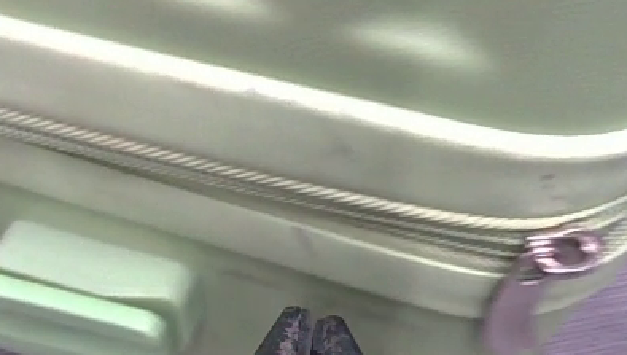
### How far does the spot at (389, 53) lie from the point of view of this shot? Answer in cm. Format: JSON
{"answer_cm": 9.9}

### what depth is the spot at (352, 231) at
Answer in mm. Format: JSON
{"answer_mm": 122}

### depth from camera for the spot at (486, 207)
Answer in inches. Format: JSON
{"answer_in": 4.3}

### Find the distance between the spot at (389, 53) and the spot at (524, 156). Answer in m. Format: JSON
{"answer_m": 0.025}

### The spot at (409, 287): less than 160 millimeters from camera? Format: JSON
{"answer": true}

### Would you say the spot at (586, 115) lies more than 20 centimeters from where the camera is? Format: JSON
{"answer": false}

